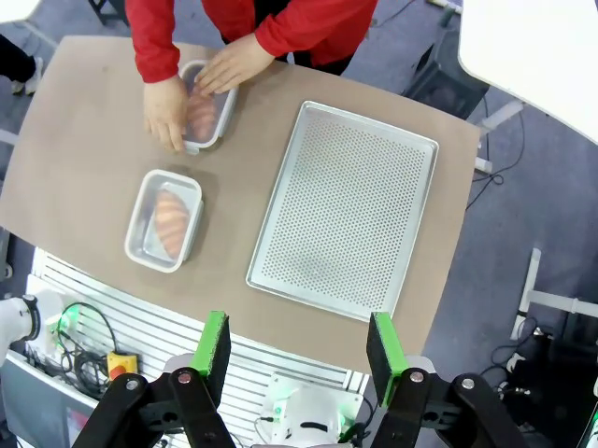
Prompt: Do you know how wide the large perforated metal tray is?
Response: That'd be about 308 mm.

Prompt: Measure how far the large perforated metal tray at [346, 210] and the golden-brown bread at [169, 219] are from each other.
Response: About 358 mm.

